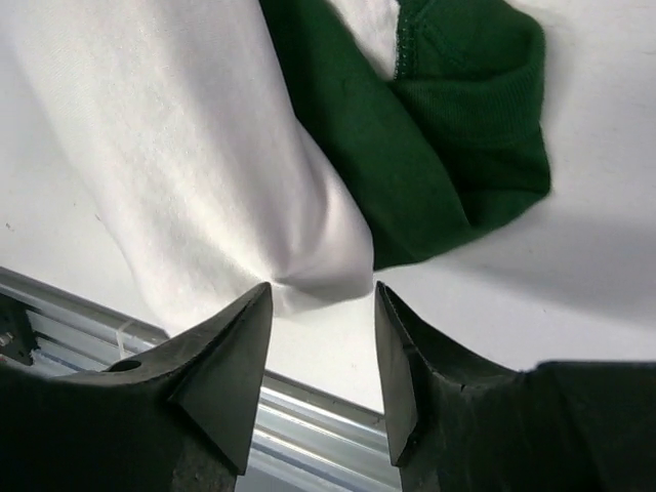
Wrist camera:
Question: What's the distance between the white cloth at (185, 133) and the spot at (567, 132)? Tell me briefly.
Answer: ~13 cm

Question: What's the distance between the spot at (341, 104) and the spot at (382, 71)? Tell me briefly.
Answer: ~2 cm

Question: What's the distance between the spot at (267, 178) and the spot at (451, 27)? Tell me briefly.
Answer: ~8 cm

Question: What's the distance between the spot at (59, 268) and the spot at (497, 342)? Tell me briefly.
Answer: ~30 cm

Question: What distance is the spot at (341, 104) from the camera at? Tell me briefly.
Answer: Looks like 15 cm.

